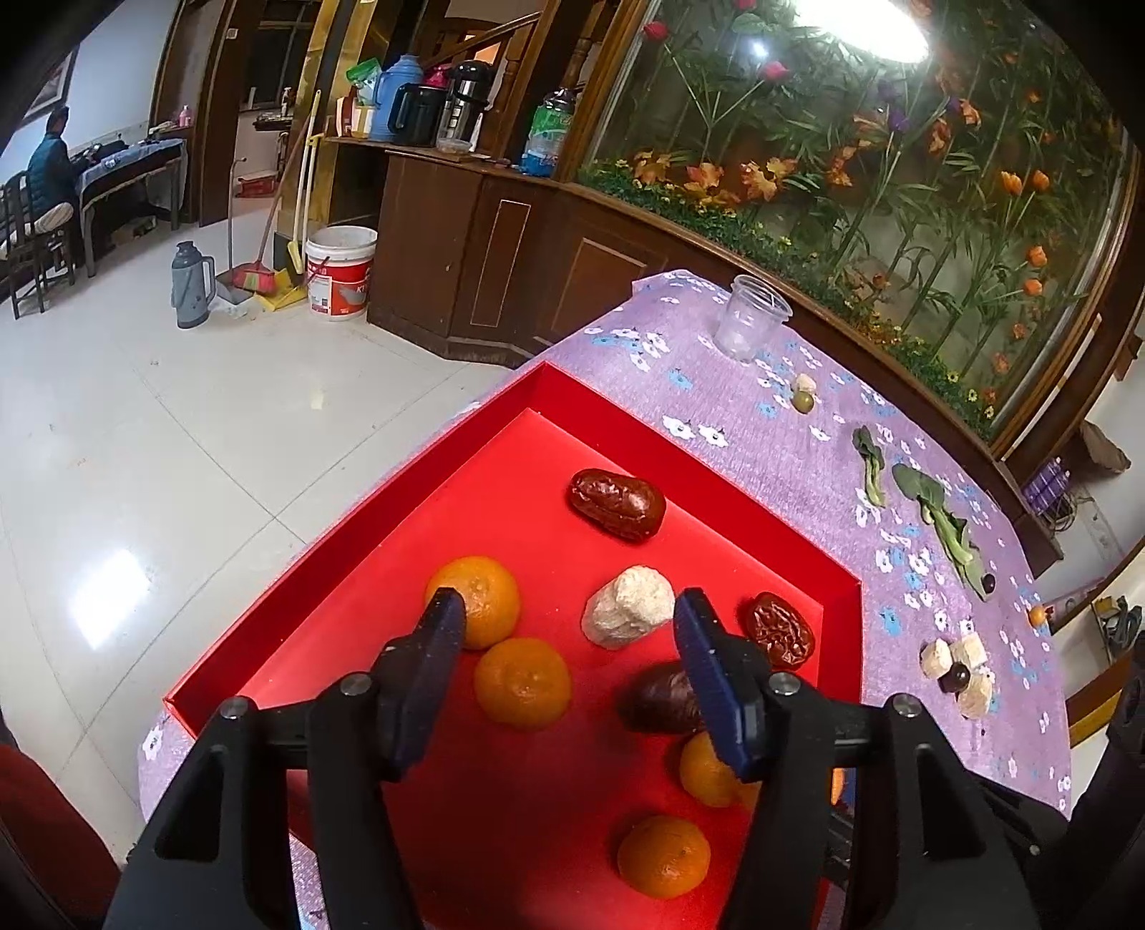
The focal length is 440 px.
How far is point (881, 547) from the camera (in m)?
0.308
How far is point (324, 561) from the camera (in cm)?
13.1
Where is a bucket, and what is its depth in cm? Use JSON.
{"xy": [340, 253], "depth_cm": 133.3}
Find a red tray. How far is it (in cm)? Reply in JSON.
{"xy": [510, 825], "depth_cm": 11.5}
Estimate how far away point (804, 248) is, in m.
1.081
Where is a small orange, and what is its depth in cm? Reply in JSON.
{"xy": [491, 595], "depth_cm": 14.5}
